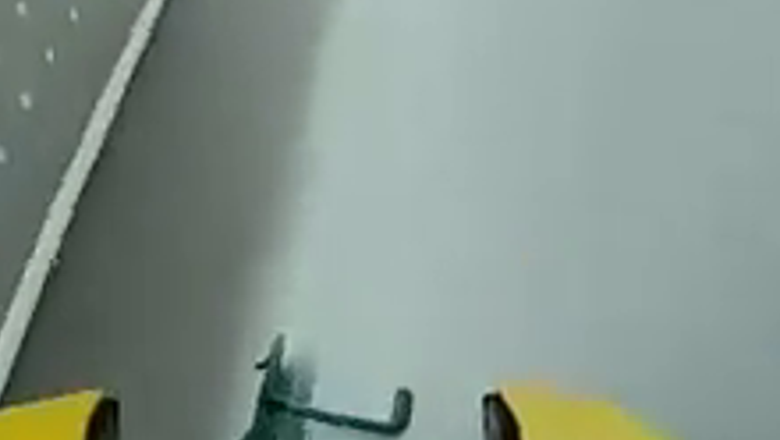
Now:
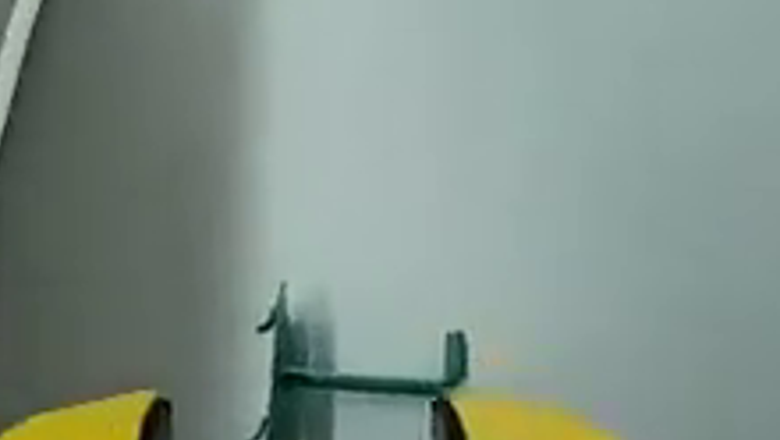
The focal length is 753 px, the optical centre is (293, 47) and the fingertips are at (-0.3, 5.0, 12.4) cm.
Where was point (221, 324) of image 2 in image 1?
[230, 363]
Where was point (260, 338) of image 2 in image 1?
[256, 373]
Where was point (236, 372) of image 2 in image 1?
[236, 400]
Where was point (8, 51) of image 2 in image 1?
[83, 152]
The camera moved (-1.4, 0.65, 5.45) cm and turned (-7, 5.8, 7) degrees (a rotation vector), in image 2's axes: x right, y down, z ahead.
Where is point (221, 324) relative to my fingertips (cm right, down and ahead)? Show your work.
Match in image 1: (230, 363)
Lens distortion: too large to triangulate
Estimated depth ≈ 17.5 cm
Right of the camera ≈ -1.8 cm
Down from the camera ≈ 6.8 cm
From the fingertips = (right, down, depth) - fingertips = (-1.8, 6.8, 17.5) - (-0.3, 5.0, 12.4) = (-1.5, 1.8, 5.1) cm
Between the fingers? no
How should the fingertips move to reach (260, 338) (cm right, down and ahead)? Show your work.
Match in image 1: (256, 373)
Lens distortion: too large to triangulate
Estimated depth ≈ 17.0 cm
Right of the camera ≈ -0.8 cm
Down from the camera ≈ 6.9 cm
From the fingertips = (right, down, depth) - fingertips = (-0.8, 6.9, 17.0) - (-0.3, 5.0, 12.4) = (-0.5, 1.9, 4.6) cm
Between the fingers? no
